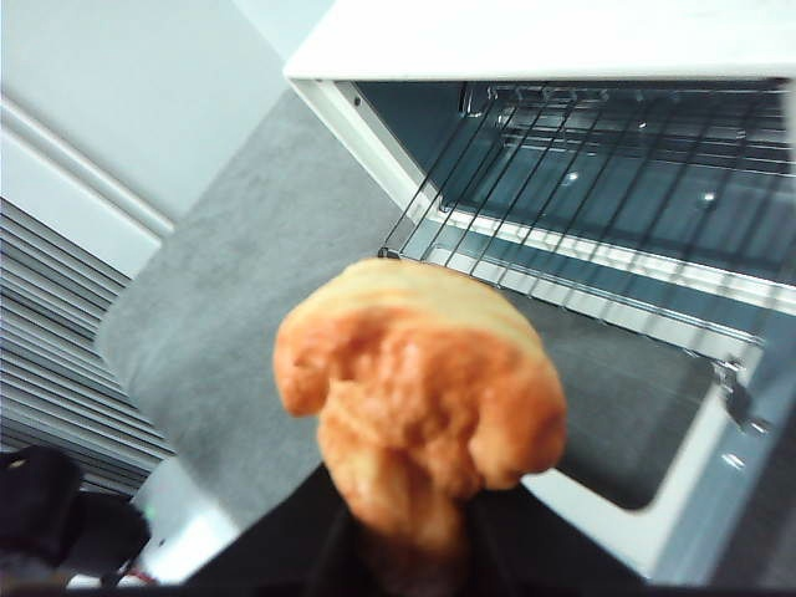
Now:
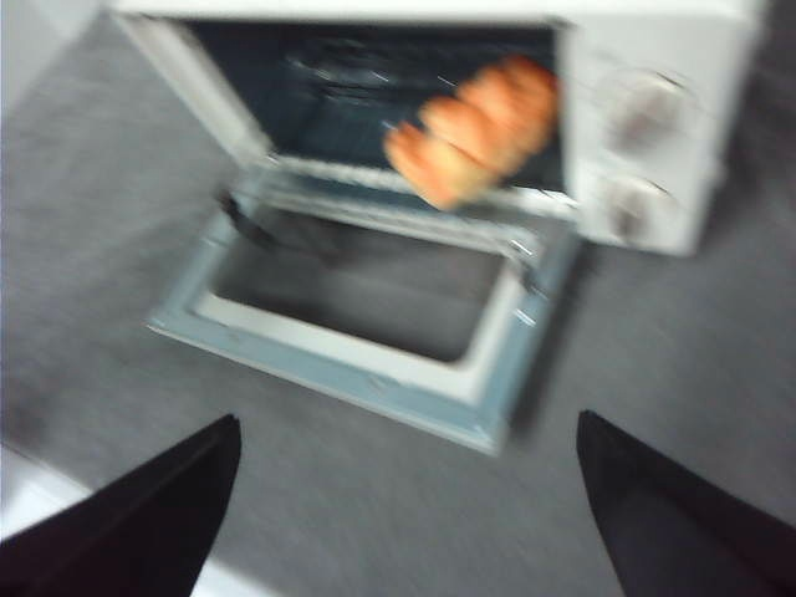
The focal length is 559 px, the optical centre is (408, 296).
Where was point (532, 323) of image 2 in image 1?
[740, 466]
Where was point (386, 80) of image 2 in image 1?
[576, 124]
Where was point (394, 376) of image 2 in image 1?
[547, 500]
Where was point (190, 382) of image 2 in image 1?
hidden
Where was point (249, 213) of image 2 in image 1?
hidden
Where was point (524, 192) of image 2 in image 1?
[744, 280]
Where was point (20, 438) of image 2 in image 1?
[200, 469]
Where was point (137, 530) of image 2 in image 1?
on the gripper
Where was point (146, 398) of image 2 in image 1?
[303, 453]
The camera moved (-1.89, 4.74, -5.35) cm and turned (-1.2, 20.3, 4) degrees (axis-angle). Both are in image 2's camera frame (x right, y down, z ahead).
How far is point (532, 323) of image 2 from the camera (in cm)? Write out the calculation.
Same point in image 1: (740, 466)
Lens distortion: small
Corrected for the turn = (740, 466) rotated by (1.2, -20.3, -4) degrees = (518, 418)
Shift in y = 418 - 323 = 95 px
Pixels from centre = 418 - 296 = 122 px
Depth = (focal length * move down - pixels from centre * move ahead) / shift = (559 * 4.74 - 122 * (-5.35)) / 95 = (2649.66 - (-652.7)) / 95 = 3302.36 / 95 = 34.8 cm
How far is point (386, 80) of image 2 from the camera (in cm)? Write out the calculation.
Same point in image 1: (576, 124)
Lens distortion: small
Corrected for the turn = (576, 124) rotated by (1.2, -20.3, -4) degrees = (361, 114)
Shift in y = 114 - 80 = 34 px
Pixels from centre = 114 - 296 = -182 px
Depth = (focal length * move down - pixels from centre * move ahead) / shift = (559 * 4.74 - (-182) * (-5.35)) / 34 = (2649.66 - 973.7) / 34 = 1675.96 / 34 = 49.3 cm
